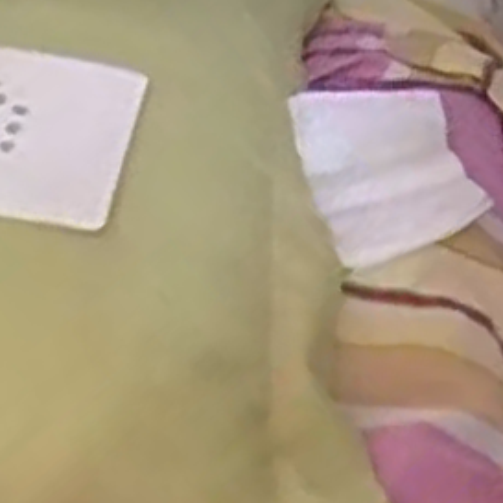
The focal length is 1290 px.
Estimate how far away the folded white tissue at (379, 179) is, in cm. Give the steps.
Edge pixels: (304, 91), (381, 264)
Physical span ≈ 7.7 cm
Span in pixels = √((381 − 304)² + (264 − 91)²) = 189 px
Distance from the camera = focal length × physical span ÷ span in pixels = 1290 × 7.7 ÷ 189 = 52.6 cm
